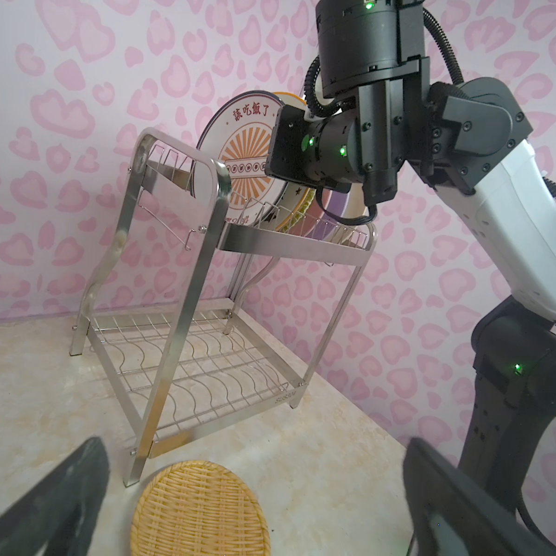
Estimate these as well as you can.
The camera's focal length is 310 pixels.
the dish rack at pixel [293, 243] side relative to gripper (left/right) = right
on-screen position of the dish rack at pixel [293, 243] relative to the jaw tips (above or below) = above
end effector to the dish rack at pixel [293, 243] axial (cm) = 31.7
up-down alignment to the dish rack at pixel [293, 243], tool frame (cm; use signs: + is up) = -5.8
